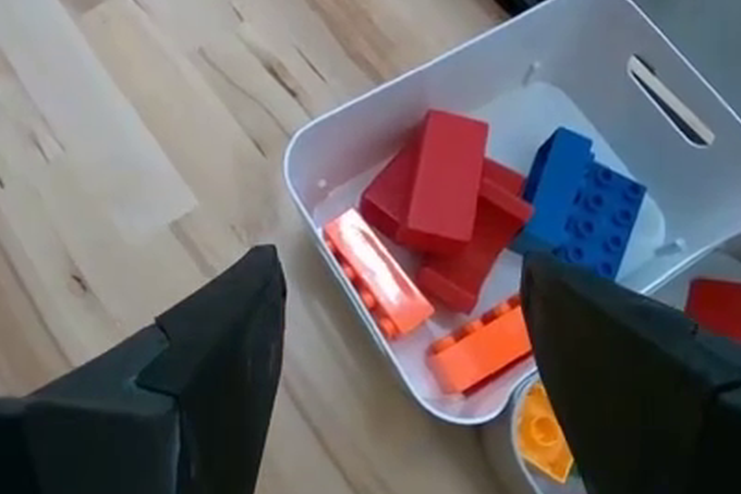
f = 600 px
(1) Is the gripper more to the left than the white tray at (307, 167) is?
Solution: Nope
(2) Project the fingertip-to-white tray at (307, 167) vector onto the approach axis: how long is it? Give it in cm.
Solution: 16.8 centimeters
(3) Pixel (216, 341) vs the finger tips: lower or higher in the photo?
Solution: Lower
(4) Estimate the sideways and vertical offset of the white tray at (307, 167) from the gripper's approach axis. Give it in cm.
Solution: Left: 3.1 centimeters, then down: 4.2 centimeters
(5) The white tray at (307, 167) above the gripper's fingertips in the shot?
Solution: Yep
